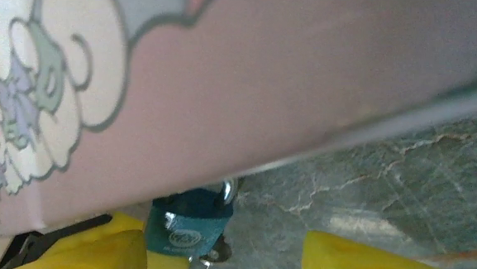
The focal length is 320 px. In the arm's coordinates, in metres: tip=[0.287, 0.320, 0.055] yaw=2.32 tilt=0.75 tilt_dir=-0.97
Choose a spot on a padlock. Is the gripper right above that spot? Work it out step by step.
Padlock: pixel (188, 226)
Going straight down, the gripper lands at: (291, 195)
Error right in the image ≈ -0.016 m
Error up in the image ≈ -0.001 m
Image right, in the arm's axes = (cos(yaw), sin(yaw)) = (cos(2.32), sin(2.32)) = (-0.681, 0.732)
Image up, in the arm's axes = (-sin(yaw), cos(yaw)) = (-0.732, -0.681)
Move = error right × image right + error up × image up = -0.016 × (-0.681, 0.732) + (-0.001) × (-0.732, -0.681) = (0.012, -0.011) m
New position = tip + move = (0.287, 0.320) + (0.012, -0.011) = (0.299, 0.309) m
Distance to move = √(0.012² + (-0.011)²) = 0.016 m
Lined up (within 0.02 m)? 0.016 < 0.02, so yes
